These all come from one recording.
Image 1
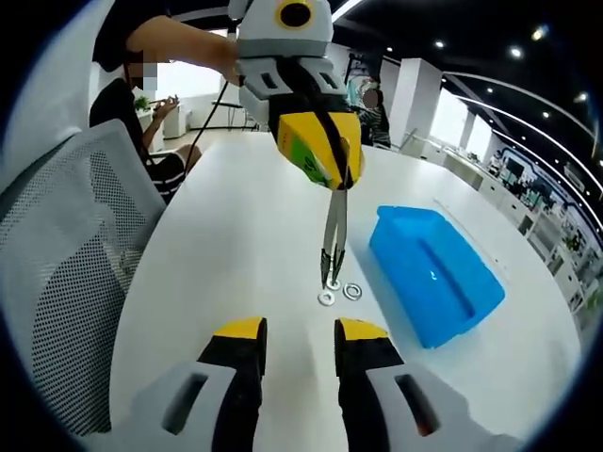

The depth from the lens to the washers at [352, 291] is 0.185 m.
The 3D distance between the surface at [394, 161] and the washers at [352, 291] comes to 0.630 m.
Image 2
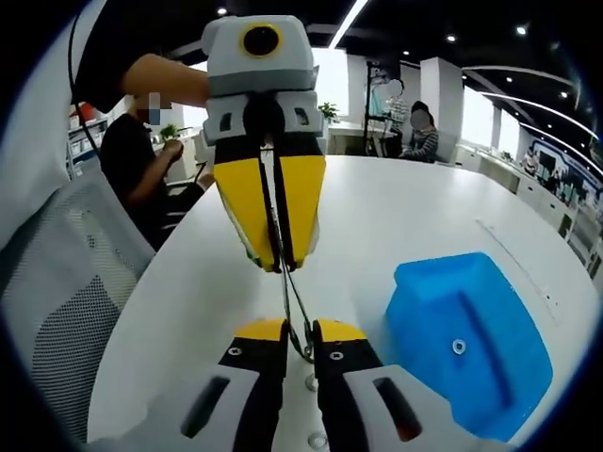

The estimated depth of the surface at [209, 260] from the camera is 0.219 m.
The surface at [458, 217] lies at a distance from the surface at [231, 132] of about 0.406 m.
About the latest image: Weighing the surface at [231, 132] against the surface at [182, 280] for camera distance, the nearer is the surface at [231, 132].
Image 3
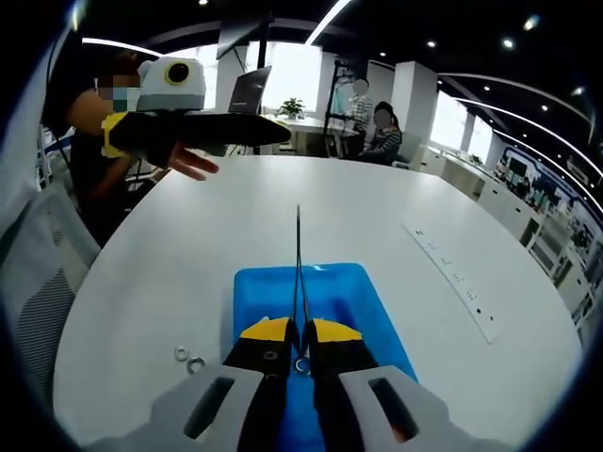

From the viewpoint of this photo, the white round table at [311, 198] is 0.419 m away.
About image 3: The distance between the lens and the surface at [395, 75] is 3.041 m.
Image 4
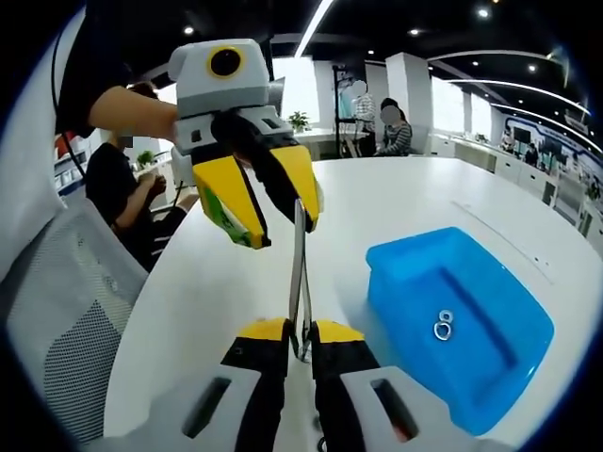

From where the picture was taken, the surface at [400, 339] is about 0.117 m away.
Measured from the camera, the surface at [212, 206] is 0.082 m away.
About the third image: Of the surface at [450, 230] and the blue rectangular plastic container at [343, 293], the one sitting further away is the surface at [450, 230].
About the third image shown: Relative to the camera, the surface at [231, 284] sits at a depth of 0.215 m.
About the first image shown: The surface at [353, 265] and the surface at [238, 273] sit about 0.122 m from each other.
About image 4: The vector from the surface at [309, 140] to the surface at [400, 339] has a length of 2.175 m.
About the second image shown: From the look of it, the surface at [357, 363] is 0.064 m from the camera.
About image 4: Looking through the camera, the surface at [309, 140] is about 2.020 m away.
